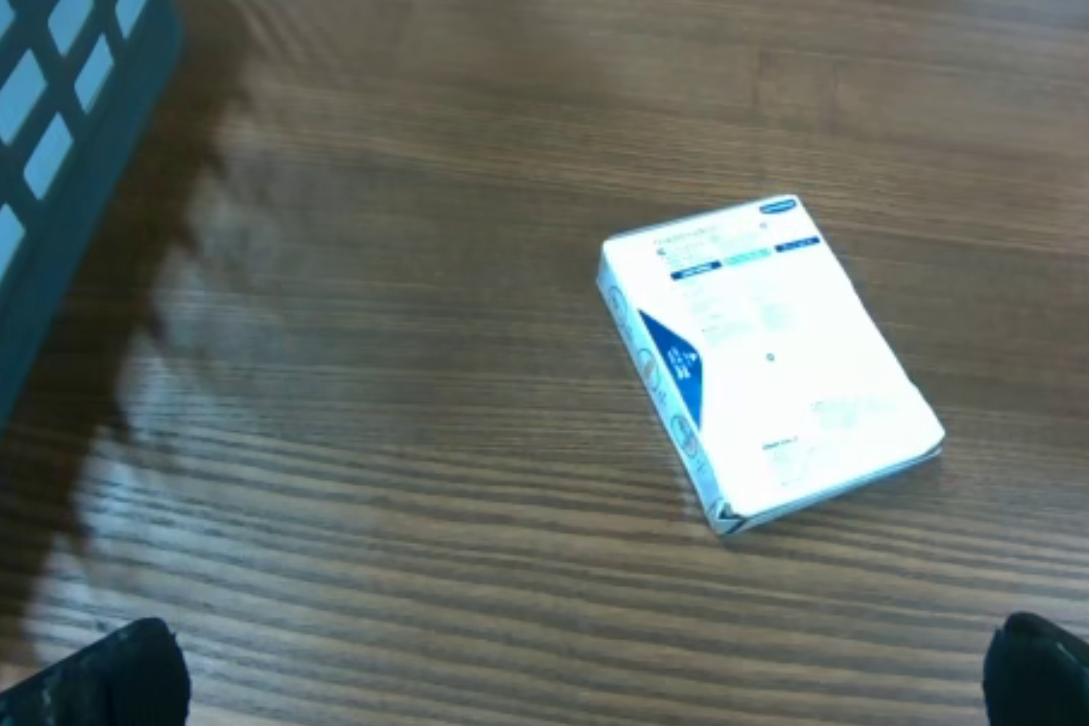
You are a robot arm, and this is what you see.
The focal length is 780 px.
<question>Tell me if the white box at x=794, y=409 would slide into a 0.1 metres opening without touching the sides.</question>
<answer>Yep</answer>
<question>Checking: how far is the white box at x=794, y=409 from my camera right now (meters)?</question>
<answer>0.249 metres</answer>
